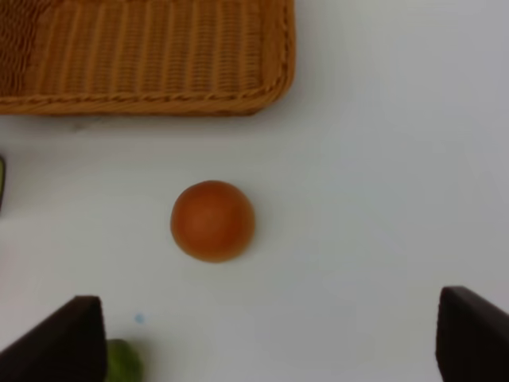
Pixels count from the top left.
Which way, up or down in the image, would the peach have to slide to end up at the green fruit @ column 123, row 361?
Down.
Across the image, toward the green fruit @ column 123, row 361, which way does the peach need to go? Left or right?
Left.
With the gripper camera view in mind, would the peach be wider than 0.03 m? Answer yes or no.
Yes.
